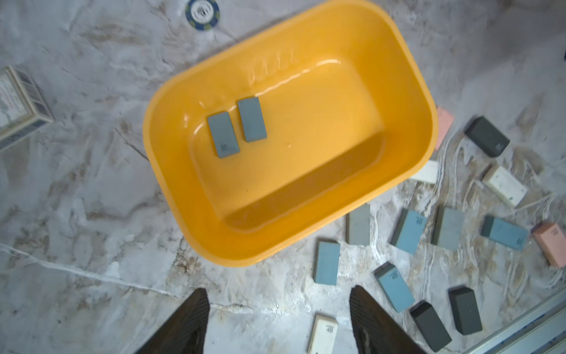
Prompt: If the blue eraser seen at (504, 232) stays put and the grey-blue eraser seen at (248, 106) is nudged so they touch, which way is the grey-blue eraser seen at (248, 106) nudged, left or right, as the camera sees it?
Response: Right.

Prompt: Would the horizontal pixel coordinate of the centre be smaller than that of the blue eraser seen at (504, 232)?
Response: Yes.

